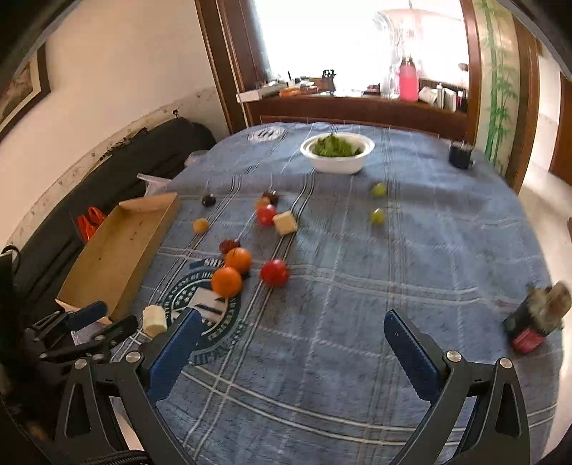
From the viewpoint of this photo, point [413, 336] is 8 centimeters away.
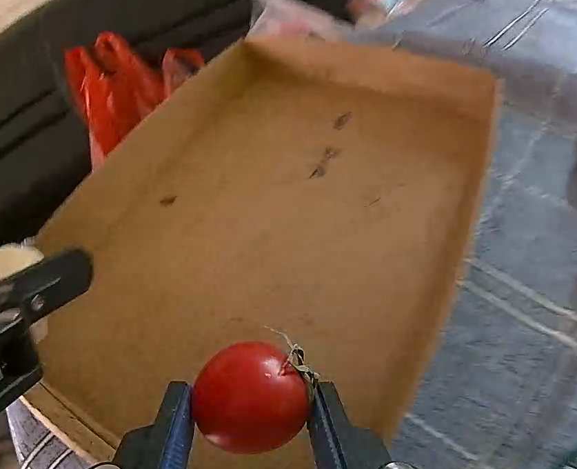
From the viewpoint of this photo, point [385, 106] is 29 centimeters away.
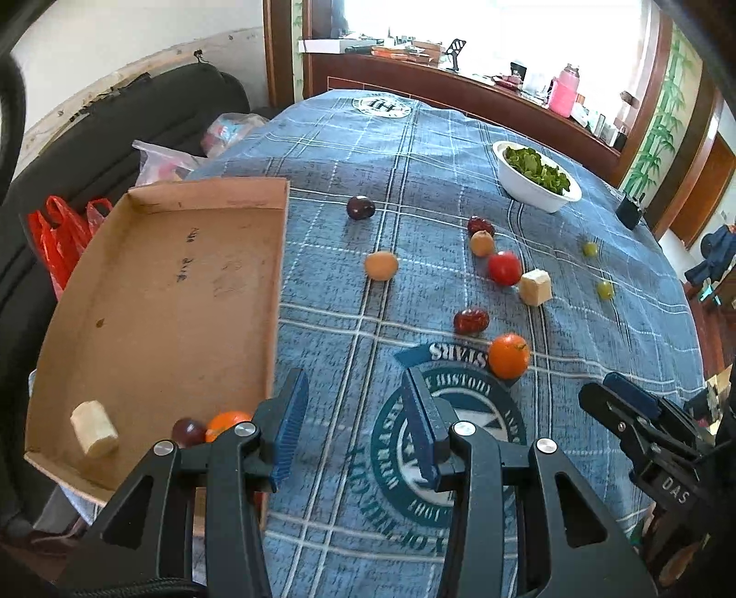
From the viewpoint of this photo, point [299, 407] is 10 centimeters away.
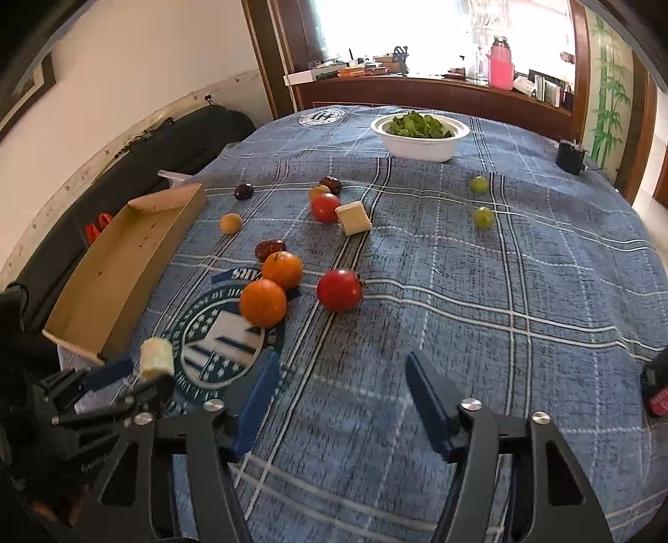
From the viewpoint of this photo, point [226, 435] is 6 centimeters away.
